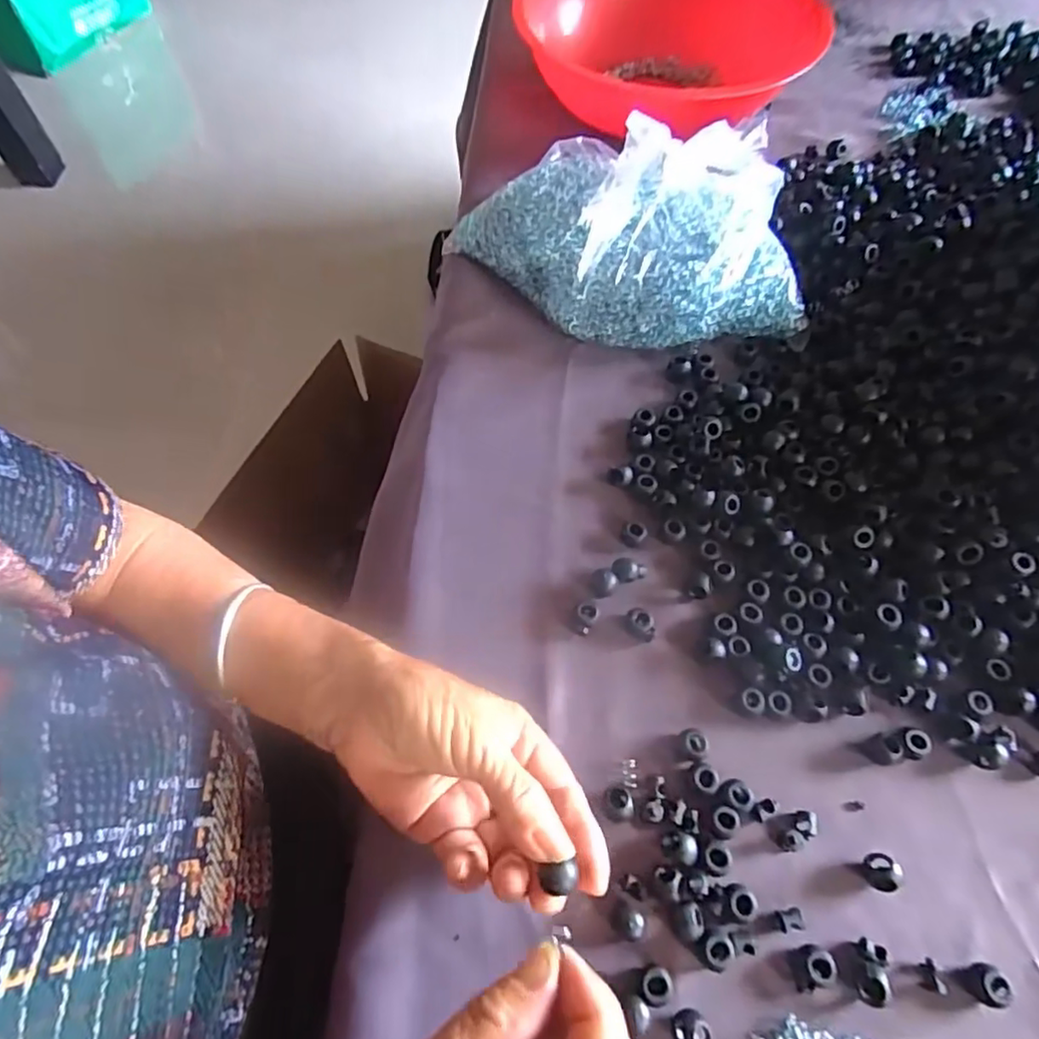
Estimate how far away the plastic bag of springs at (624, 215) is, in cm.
43.2
